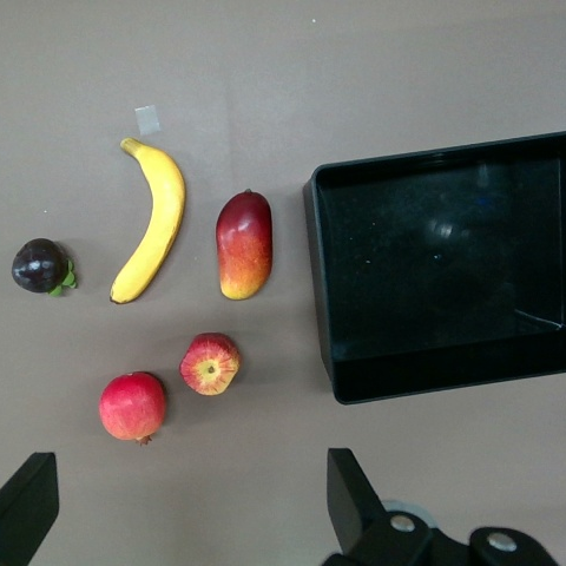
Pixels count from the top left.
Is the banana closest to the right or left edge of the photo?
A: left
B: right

A

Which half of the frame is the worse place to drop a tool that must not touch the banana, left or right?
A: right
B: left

B

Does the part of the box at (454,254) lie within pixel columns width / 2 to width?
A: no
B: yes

B

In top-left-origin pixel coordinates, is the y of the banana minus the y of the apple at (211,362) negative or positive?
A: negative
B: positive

A

